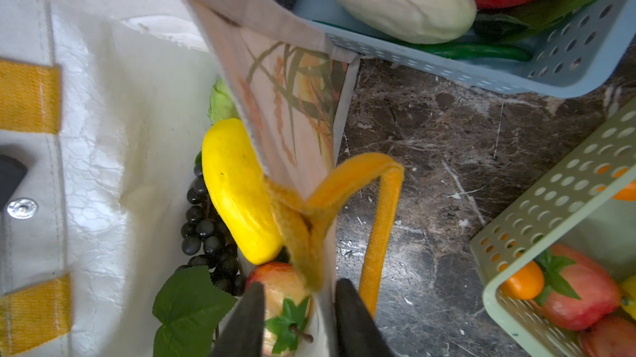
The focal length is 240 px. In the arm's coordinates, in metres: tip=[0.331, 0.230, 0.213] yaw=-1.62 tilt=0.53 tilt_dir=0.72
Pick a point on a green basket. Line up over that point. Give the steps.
Green basket: at (564, 204)
Where the gripper would land: (364, 185)
Gap right in the image ≈ 0.143 m
Gap up in the image ≈ 0.012 m (as if seen from straight overhead; perspective puts the point's pixel below the landing spot)
Image right, in the arm's axes = (cos(yaw), sin(yaw)) = (cos(-1.62), sin(-1.62)) = (-0.049, -0.999)
Image up, in the arm's axes = (-sin(yaw), cos(yaw)) = (0.999, -0.049)
Move = gap right * image right + gap up * image up = 0.143 * (-0.049, -0.999) + 0.012 * (0.999, -0.049) = (0.005, -0.143) m
Goal = tip + move = (0.331, 0.230) + (0.005, -0.143) = (0.336, 0.087) m
Distance to move = sqrt(0.005^2 + (-0.143)^2) = 0.143 m
Lined up to begin with (within 0.02 m)? 0.143 >= 0.02, so no
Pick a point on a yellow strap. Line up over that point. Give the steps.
Yellow strap: at (34, 312)
Where the gripper would land: (364, 185)
Gap right in the image ≈ -0.191 m
Gap up in the image ≈ -0.057 m
Image right, in the arm's axes = (cos(yaw), sin(yaw)) = (cos(-1.62), sin(-1.62)) = (-0.049, -0.999)
Image up, in the arm's axes = (-sin(yaw), cos(yaw)) = (0.999, -0.049)
Move = gap right * image right + gap up * image up = -0.191 * (-0.049, -0.999) + (-0.057) * (0.999, -0.049) = (-0.048, 0.194) m
Goal = tip + move = (0.331, 0.230) + (-0.048, 0.194) = (0.283, 0.424) m
Distance to move = sqrt((-0.048)^2 + 0.194^2) = 0.200 m
Lined up to begin with (within 0.02 m)? 0.200 >= 0.02, so no
